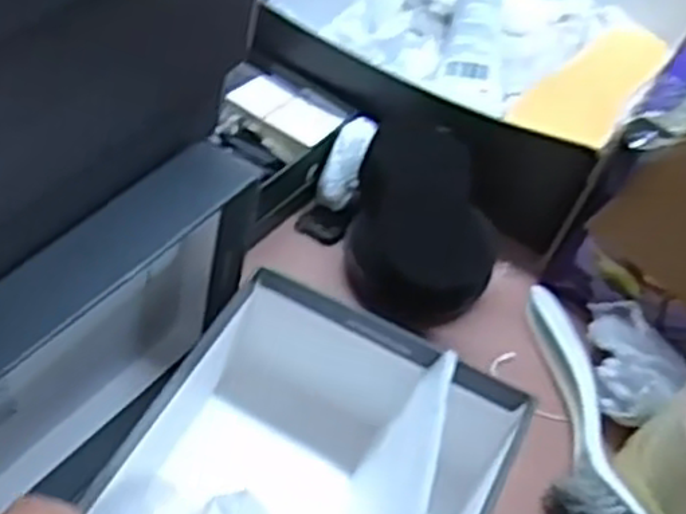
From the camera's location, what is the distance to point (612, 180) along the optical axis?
1.840 feet

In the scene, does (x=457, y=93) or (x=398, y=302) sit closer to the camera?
(x=398, y=302)

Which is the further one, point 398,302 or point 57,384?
point 398,302

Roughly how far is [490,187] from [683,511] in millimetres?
275

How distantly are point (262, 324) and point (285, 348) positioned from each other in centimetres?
2.1

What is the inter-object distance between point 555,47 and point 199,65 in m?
0.473

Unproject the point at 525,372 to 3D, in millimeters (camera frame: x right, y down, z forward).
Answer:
(106, 73, 591)

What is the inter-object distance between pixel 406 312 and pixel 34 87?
12.37 inches

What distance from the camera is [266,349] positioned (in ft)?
1.806

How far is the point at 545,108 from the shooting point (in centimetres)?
73.5

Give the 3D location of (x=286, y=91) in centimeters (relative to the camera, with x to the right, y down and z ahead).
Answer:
(-4.5, -12.2, 65.4)

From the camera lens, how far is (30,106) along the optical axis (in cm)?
30.7

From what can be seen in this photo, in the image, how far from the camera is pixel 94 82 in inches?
13.25

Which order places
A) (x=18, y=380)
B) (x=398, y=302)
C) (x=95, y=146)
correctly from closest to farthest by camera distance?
(x=95, y=146) < (x=18, y=380) < (x=398, y=302)

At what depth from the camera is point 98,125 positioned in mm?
358

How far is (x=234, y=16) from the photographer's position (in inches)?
15.99

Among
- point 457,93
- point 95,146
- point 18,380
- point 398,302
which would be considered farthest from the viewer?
point 457,93

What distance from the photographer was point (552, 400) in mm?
579

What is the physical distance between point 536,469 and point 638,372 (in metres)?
0.079

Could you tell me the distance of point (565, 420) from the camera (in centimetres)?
56.9

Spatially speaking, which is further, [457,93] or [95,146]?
[457,93]

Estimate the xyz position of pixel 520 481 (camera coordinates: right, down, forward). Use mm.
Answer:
(94, 128, 537)

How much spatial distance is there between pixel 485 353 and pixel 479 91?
0.240 m
